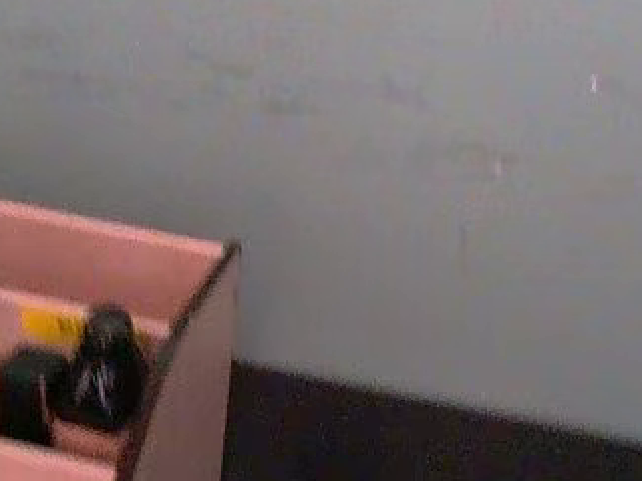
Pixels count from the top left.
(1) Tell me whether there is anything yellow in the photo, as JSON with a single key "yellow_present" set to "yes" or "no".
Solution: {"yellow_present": "yes"}
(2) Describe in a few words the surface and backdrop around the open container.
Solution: Dark surface against a grey wall
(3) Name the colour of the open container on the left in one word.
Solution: Pink
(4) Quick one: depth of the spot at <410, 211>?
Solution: 17.8 inches.
